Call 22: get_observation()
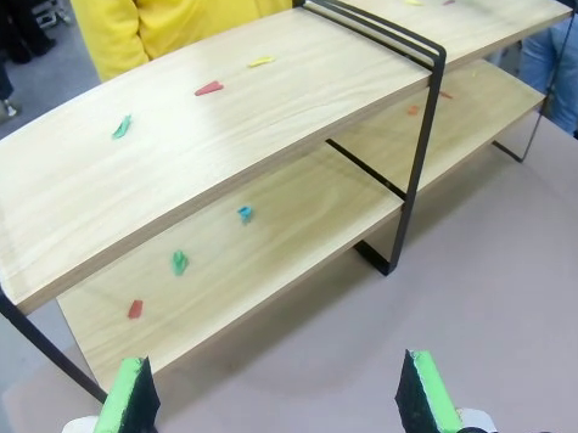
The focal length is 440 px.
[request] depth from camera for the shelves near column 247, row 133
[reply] Roughly 0.332 m
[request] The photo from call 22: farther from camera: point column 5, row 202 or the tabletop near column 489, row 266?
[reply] The tabletop near column 489, row 266
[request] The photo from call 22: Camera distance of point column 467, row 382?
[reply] Roughly 0.531 m
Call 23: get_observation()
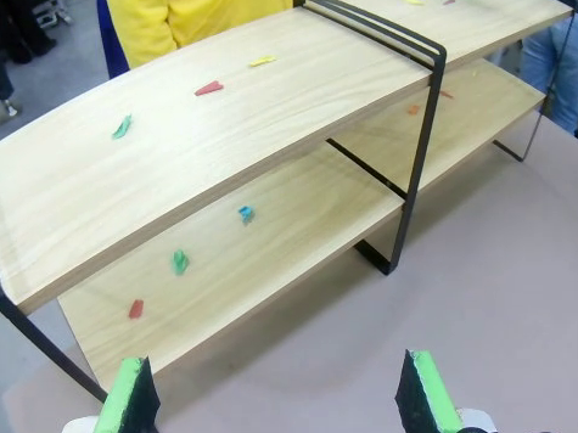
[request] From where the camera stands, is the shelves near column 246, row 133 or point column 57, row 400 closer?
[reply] The shelves near column 246, row 133
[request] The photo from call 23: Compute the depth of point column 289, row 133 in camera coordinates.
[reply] Roughly 0.330 m
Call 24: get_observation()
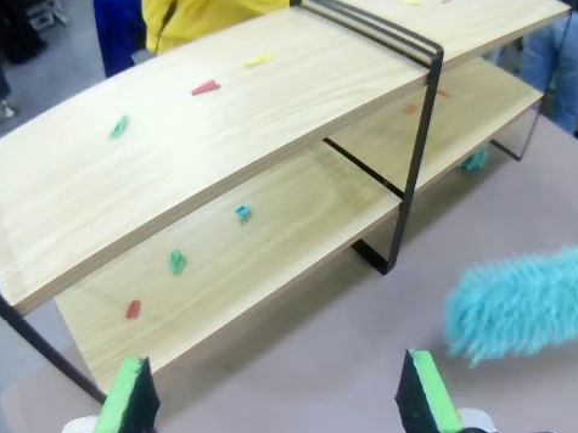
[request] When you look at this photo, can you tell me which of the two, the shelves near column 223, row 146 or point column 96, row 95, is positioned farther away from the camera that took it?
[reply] Point column 96, row 95
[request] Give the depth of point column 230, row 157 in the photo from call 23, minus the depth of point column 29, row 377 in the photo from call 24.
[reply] -0.227 m
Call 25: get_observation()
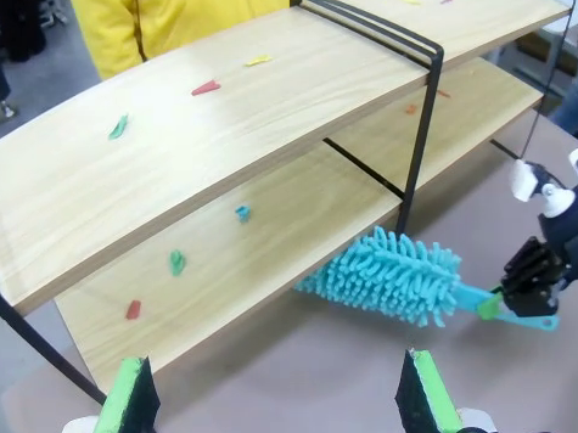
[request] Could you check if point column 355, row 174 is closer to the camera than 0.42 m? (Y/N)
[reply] N
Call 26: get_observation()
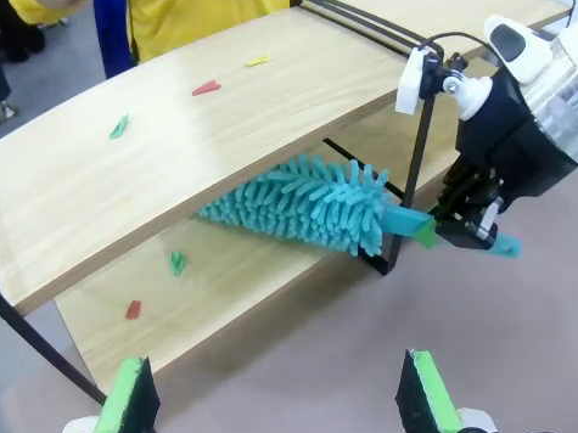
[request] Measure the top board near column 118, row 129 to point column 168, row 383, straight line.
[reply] Roughly 0.357 m
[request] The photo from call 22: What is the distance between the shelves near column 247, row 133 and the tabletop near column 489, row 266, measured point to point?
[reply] Roughly 0.493 m
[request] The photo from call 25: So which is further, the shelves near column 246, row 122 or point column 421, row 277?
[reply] Point column 421, row 277
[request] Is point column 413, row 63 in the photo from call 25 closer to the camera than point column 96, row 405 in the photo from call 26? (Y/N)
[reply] Y
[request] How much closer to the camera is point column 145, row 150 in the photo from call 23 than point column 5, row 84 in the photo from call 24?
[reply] 2.099 m
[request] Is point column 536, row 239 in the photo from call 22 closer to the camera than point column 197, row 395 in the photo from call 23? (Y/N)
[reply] N
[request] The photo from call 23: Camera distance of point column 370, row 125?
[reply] Roughly 0.620 m
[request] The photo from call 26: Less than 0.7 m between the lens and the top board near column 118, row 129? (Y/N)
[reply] Y
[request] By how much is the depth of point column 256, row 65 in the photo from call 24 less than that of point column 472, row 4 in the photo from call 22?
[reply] 0.114 m
